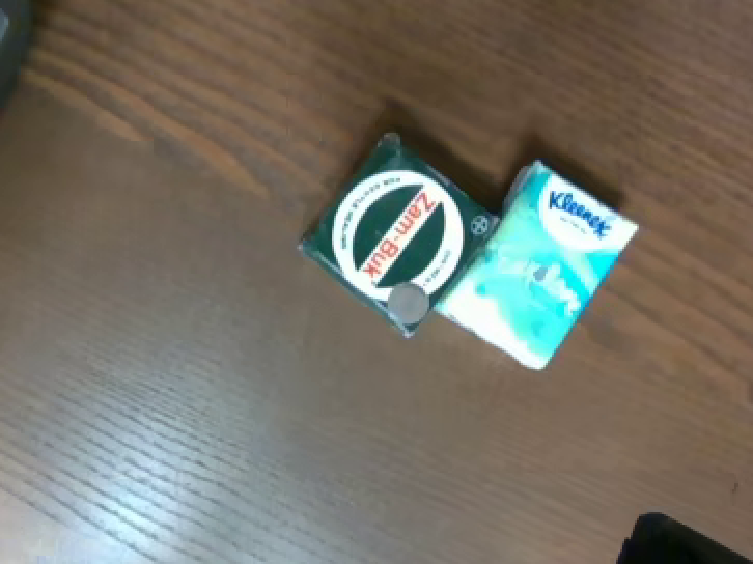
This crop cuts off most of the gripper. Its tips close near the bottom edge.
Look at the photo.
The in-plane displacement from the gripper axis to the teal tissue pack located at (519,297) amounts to 95 mm right and 44 mm down.
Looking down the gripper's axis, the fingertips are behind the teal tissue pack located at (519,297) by 185 mm.
